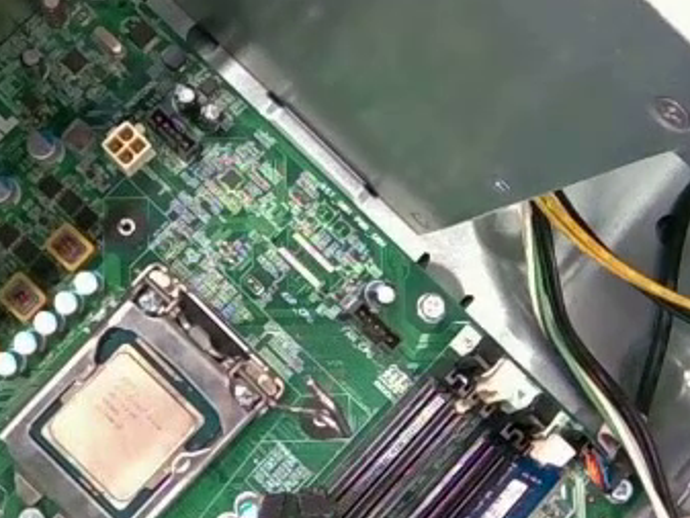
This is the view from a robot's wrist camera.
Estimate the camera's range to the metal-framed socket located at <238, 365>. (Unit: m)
The camera is 0.219 metres from the metal-framed socket located at <238, 365>.
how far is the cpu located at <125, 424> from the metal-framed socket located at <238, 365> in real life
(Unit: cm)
Roughly 3.3 centimetres.
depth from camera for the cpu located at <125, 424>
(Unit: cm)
It's roughly 21.1 centimetres from the lens.
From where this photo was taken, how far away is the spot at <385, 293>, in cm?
The camera is 22.9 centimetres from the spot at <385, 293>.
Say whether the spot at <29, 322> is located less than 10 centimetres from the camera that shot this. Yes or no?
No.
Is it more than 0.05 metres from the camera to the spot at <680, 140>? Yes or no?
Yes.
